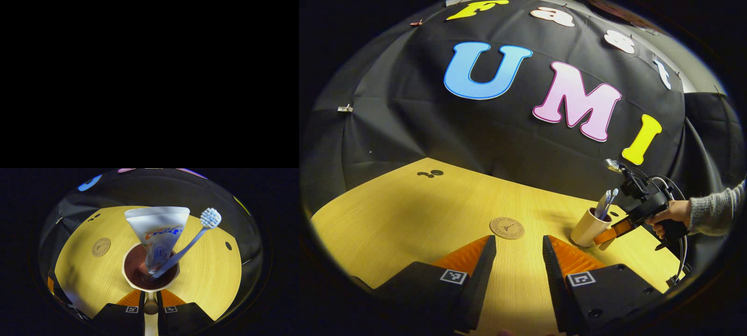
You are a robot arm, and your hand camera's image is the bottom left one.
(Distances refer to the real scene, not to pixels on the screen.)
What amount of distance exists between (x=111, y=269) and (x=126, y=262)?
0.137m

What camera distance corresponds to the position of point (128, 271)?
0.323 feet

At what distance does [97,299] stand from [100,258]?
0.168m

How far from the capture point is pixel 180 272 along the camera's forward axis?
0.184 meters

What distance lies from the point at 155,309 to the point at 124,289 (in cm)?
13.3

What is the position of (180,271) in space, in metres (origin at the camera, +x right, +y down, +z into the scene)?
(0.082, 0.054, 0.184)

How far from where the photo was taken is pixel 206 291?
0.473 feet

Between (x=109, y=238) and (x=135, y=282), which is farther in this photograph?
(x=109, y=238)

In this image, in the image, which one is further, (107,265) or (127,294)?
(107,265)

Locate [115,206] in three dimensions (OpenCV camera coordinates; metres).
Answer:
(-0.250, -0.401, 0.412)

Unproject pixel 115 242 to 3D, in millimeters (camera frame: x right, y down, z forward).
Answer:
(-124, -48, 249)

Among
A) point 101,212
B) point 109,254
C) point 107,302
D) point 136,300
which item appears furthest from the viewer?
point 101,212

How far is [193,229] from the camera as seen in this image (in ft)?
0.835

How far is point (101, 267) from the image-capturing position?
205mm

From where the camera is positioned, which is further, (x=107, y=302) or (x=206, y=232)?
(x=206, y=232)

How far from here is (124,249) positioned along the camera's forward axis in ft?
0.757

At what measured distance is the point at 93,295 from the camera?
158 mm

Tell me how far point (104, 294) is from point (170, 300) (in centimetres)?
19.3

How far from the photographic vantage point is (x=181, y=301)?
7.4cm

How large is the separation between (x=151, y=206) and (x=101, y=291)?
0.497m

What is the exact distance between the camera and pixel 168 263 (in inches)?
3.53

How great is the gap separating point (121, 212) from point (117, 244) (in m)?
0.266

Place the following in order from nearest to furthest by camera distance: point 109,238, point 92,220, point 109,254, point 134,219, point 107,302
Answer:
point 134,219 < point 107,302 < point 109,254 < point 109,238 < point 92,220
